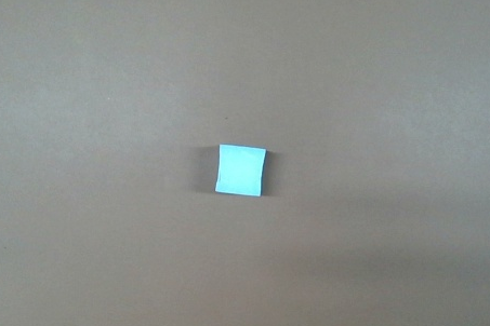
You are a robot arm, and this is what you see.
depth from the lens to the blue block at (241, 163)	56.2 centimeters.
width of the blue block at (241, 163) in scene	5.8 centimeters.
